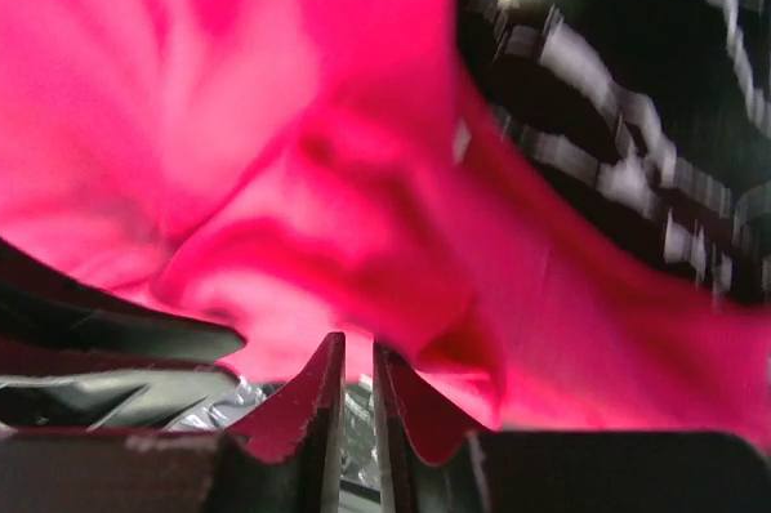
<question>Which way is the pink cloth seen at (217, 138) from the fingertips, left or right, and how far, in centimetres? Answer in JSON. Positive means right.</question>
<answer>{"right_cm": -4.7}</answer>
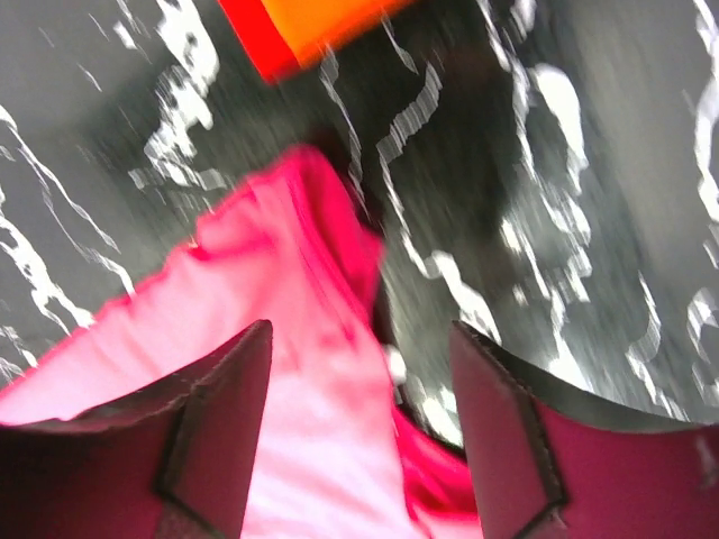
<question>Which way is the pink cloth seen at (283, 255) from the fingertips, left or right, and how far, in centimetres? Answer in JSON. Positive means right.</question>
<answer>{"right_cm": -3.1}</answer>
